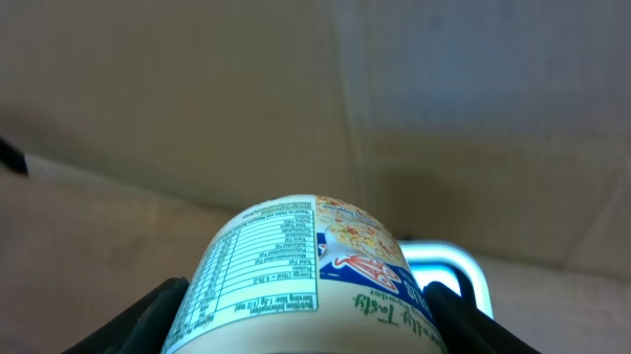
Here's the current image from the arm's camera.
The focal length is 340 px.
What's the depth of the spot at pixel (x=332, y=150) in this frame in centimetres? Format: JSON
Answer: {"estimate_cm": 23.9}
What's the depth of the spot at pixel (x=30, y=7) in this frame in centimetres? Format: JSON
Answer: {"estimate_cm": 24.0}
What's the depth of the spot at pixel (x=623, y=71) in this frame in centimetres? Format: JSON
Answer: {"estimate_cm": 13.9}
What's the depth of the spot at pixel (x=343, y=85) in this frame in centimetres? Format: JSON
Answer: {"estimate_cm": 19.3}
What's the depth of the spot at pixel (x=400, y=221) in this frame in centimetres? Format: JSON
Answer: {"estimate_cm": 27.7}
